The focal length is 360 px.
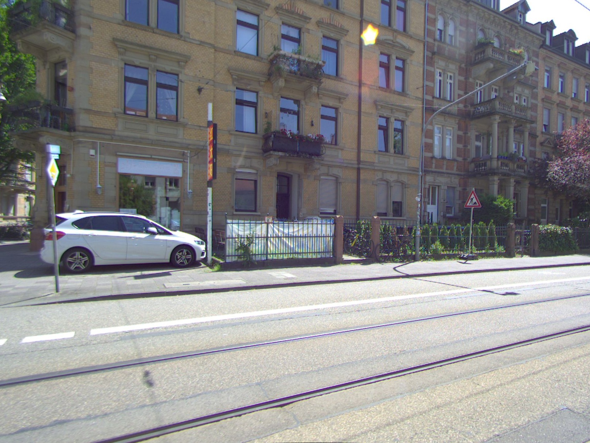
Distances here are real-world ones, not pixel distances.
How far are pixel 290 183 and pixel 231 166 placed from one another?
12.5 feet

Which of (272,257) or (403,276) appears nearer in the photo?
(403,276)

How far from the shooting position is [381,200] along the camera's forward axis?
21.4 metres

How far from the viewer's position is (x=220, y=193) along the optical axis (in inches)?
670

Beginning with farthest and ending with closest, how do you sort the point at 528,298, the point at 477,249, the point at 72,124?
the point at 477,249 → the point at 72,124 → the point at 528,298

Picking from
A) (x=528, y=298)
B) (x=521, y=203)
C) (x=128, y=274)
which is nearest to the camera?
(x=528, y=298)

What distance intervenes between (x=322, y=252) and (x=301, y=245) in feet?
3.02

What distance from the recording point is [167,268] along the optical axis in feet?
34.7

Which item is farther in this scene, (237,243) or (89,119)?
(89,119)

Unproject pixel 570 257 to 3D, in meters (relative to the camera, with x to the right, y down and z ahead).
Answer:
(12.80, 1.61, 16.06)

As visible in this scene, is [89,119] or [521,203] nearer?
[89,119]

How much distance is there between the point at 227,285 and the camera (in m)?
8.45

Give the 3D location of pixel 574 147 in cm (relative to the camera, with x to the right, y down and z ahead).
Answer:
(2038, -521, 2523)

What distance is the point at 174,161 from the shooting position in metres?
16.0

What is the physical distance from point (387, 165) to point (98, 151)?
1462 centimetres

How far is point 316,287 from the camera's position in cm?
839

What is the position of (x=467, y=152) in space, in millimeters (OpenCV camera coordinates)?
(11913, -4576, 24320)

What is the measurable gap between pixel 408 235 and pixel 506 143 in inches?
538

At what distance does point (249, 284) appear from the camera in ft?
28.4

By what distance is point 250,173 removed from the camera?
17887mm

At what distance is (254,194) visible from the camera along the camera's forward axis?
17936mm

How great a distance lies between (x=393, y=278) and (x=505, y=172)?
18.1 metres

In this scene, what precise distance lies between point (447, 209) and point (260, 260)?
17657 millimetres
